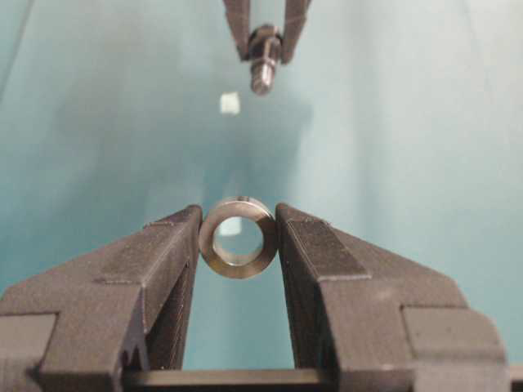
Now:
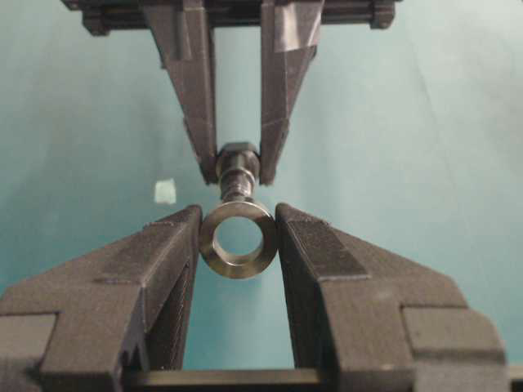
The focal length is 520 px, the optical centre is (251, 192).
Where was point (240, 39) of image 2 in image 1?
out of view
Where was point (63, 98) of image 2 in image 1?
[131, 29]
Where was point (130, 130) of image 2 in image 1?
[191, 55]
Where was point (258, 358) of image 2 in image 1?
hidden
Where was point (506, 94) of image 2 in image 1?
out of view
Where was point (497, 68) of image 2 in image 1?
out of view
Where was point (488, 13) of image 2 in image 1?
out of view
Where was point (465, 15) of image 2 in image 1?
out of view
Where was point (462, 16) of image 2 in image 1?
out of view
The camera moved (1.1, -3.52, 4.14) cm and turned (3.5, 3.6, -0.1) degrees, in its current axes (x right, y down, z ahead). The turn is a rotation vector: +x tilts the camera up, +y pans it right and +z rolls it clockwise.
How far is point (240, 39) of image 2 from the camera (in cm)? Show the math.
In image 1: out of view, so can't triangulate
Depth by eye ≈ 39.0 cm
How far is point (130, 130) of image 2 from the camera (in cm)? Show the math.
In image 1: (191, 55)
Lens distortion: small
Without the rotation = (191, 55) rotated by (-3.5, -3.6, 0.1) degrees = (159, 87)
Disparity in y = 87 - 130 = -43 px
Pixels from centre = 87 - 192 = -105 px
Depth = (focal length * move down - pixels from centre * move ahead) / disparity = (520 * (-3.52) - (-105) * 4.14) / (-43) = (-1830.4 - (-434.7)) / (-43) = -1395.7 / (-43) = 32.5 cm
